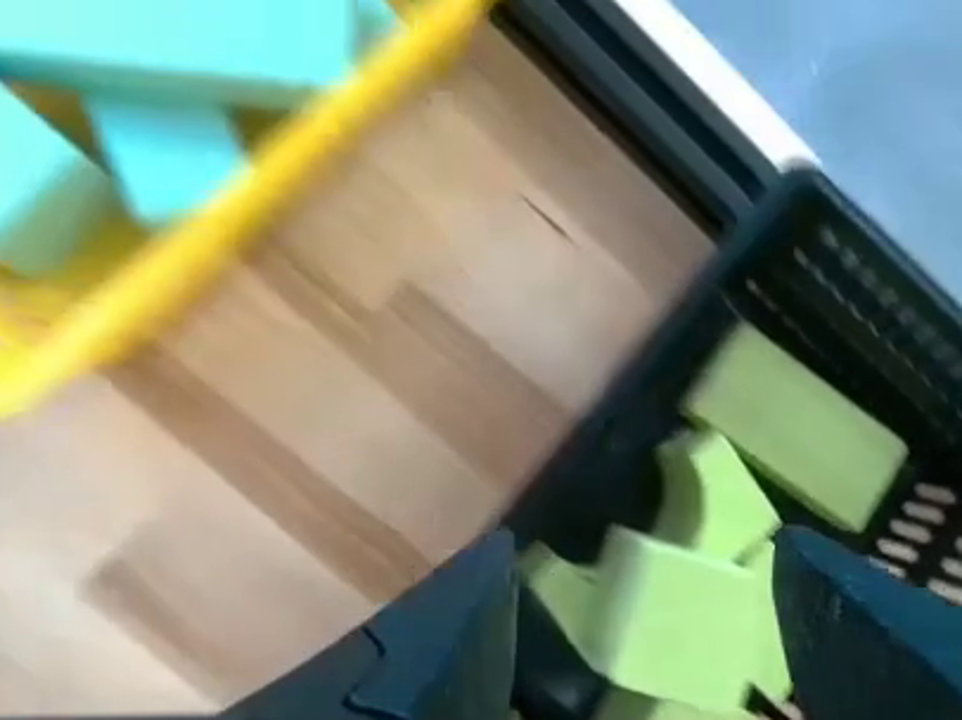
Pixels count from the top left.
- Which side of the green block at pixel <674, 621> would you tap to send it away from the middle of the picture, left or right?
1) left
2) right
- 1)
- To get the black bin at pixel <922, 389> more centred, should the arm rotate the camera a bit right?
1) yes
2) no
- 1)
